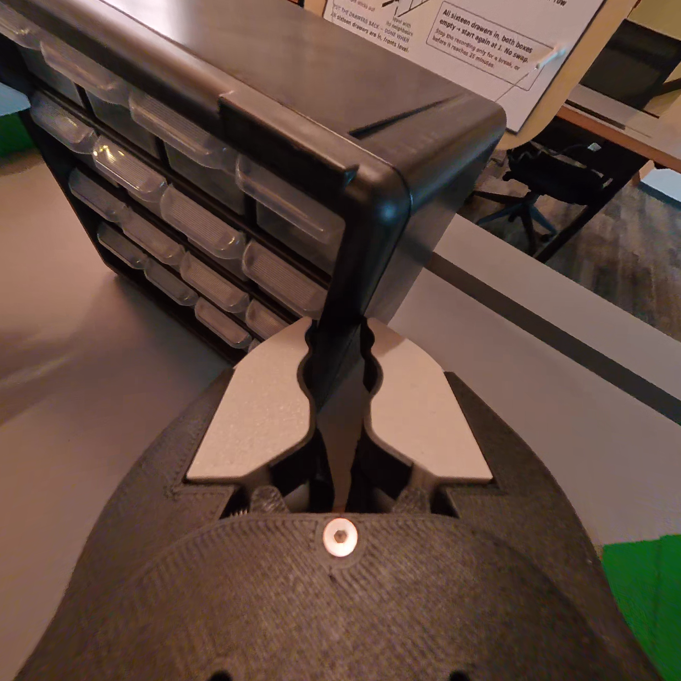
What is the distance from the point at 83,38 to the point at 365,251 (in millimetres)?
134

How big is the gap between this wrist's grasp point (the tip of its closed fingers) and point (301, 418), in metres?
0.074

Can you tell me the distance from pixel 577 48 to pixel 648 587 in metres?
0.456

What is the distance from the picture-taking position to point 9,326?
245 millimetres

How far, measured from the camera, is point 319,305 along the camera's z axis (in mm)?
139

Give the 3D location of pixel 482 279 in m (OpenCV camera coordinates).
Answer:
(0.218, -0.093, 0.438)

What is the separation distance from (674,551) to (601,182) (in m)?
1.952

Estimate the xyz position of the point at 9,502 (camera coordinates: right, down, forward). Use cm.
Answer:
(-21.5, 10.5, 18.5)

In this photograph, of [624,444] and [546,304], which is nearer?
[624,444]

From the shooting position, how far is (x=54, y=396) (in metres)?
0.224

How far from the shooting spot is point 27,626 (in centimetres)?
15.9

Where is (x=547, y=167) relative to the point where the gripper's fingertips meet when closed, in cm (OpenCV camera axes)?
(109.6, -90.7, 137.1)

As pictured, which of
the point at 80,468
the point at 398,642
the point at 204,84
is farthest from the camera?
the point at 80,468

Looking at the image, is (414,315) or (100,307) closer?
(100,307)

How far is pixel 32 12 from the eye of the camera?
0.115 metres

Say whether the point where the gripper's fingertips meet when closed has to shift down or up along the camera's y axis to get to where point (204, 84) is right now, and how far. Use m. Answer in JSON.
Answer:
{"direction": "up", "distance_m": 0.074}

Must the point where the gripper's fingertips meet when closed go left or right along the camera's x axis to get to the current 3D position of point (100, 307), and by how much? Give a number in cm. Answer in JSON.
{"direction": "left", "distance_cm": 22.9}

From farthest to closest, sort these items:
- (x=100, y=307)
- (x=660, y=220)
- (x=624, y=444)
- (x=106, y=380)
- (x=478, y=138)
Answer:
1. (x=660, y=220)
2. (x=624, y=444)
3. (x=100, y=307)
4. (x=106, y=380)
5. (x=478, y=138)

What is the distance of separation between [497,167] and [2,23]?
10.815 feet

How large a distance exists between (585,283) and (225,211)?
2403 mm

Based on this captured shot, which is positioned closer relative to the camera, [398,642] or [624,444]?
[398,642]

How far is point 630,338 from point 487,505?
56.1 centimetres

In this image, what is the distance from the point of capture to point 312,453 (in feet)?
0.251

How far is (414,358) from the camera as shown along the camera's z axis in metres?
0.101

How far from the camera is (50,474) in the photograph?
19.8 cm

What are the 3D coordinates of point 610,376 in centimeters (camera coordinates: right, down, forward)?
(35.9, 4.7, 38.0)

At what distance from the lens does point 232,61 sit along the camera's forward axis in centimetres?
10.3
